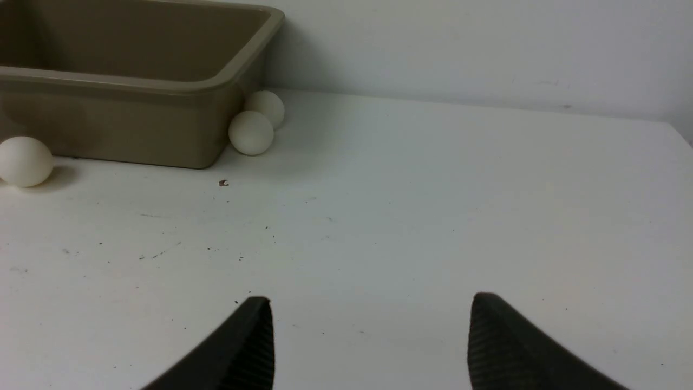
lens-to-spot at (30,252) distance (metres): 0.345
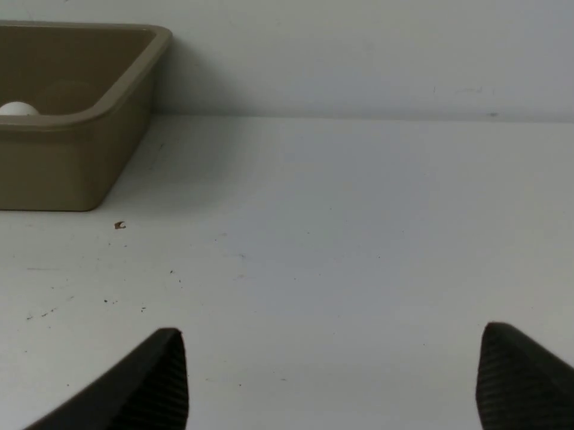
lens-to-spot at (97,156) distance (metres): 0.405
